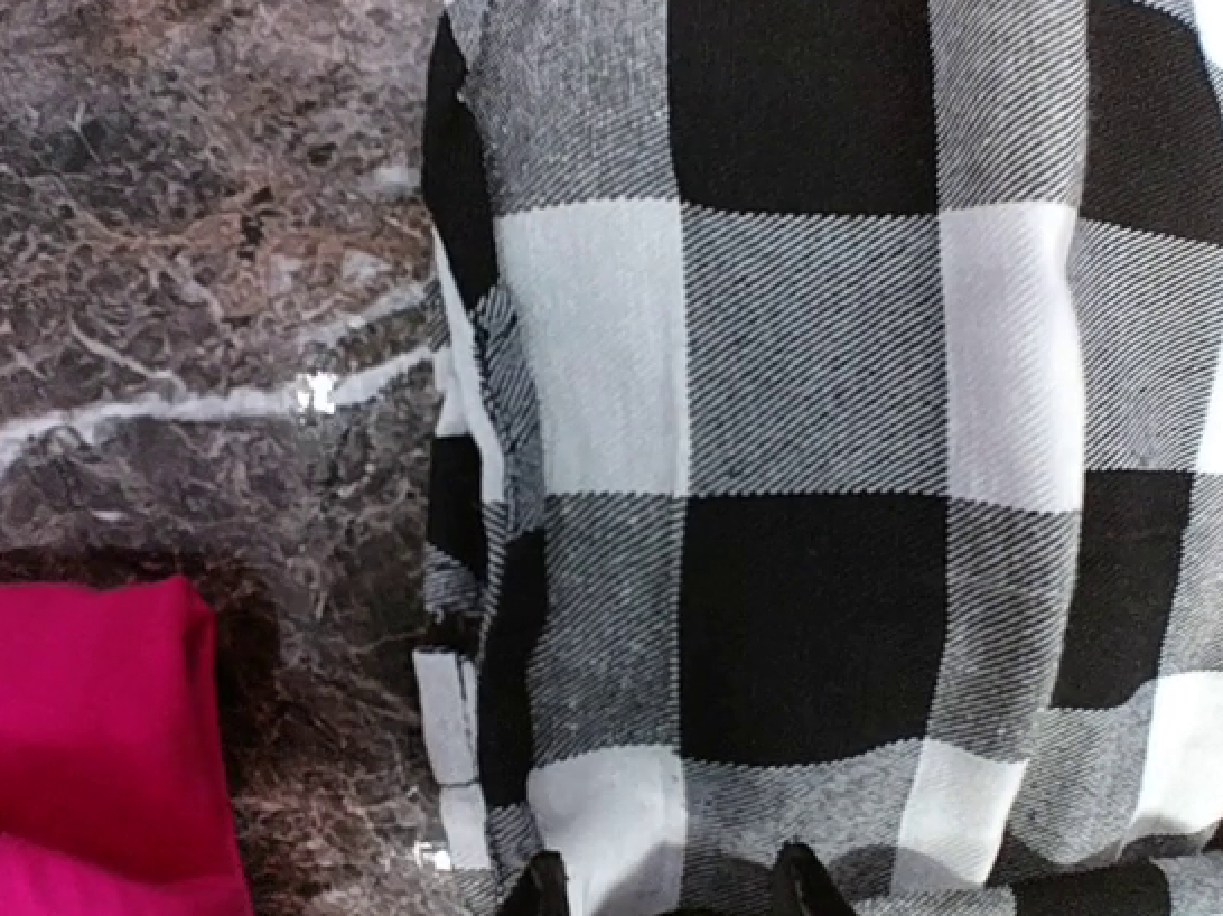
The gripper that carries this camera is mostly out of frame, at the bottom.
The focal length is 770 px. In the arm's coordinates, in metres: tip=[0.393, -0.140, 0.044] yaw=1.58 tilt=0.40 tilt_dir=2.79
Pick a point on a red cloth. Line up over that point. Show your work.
Red cloth: at (104, 896)
Spot straight below the gripper: (663, 846)
Offset right in the picture ~ -0.073 m
Offset up in the picture ~ 0.004 m
Picture right, in the arm's axes = (cos(yaw), sin(yaw)) = (cos(1.58), sin(1.58)) = (-0.009, 1.000)
Picture up, in the arm's axes = (-sin(yaw), cos(yaw)) = (-1.000, -0.009)
Move = offset right * picture right + offset up * picture up = -0.073 * (-0.009, 1.000) + 0.004 * (-1.000, -0.009) = (-0.003, -0.073) m
New position = tip + move = (0.393, -0.140) + (-0.003, -0.073) = (0.390, -0.213) m
Distance to move = sqrt((-0.003)**2 + (-0.073)**2) = 0.073 m
Already lined up (within 0.02 m)? 0.073 >= 0.02, so no
